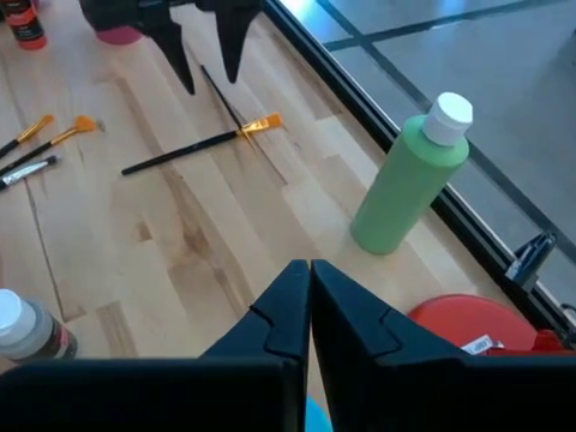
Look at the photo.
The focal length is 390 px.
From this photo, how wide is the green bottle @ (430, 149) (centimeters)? ~4.7 centimeters
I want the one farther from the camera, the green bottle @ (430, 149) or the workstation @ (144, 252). the workstation
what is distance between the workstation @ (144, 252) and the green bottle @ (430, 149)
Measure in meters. ~0.249 meters
